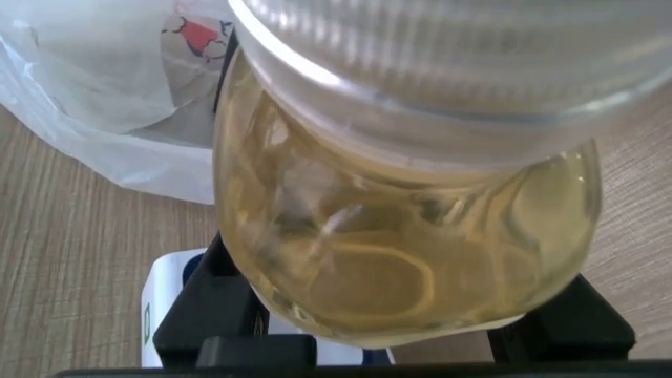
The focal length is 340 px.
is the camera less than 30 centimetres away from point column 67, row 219 Yes.
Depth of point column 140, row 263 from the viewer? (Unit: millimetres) ~199 millimetres.
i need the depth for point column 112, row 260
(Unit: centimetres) ~19.3 centimetres.
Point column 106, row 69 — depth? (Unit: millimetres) ~258 millimetres.
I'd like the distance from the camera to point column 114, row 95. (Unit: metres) ~0.249 metres.
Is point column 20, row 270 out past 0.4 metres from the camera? No.
